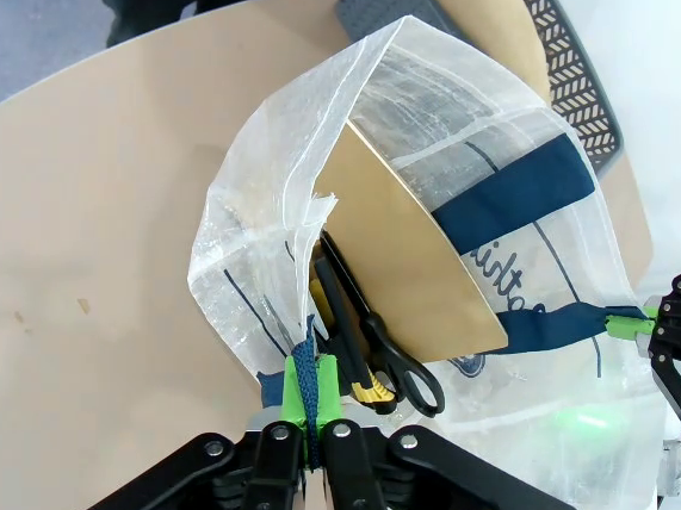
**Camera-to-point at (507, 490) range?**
Roughly 0.078 m.

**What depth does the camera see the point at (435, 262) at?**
The camera is 0.265 m from the point at (435, 262).

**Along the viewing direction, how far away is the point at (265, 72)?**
It's roughly 0.379 m from the lens.

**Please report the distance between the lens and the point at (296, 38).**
About 0.394 m from the camera.

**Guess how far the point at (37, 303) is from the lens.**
The point at (37, 303) sits about 0.280 m away.

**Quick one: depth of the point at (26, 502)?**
Approximately 0.253 m.

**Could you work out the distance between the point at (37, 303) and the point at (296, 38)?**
Best guess: 0.340 m.

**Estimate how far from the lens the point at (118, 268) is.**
That's 0.313 m.

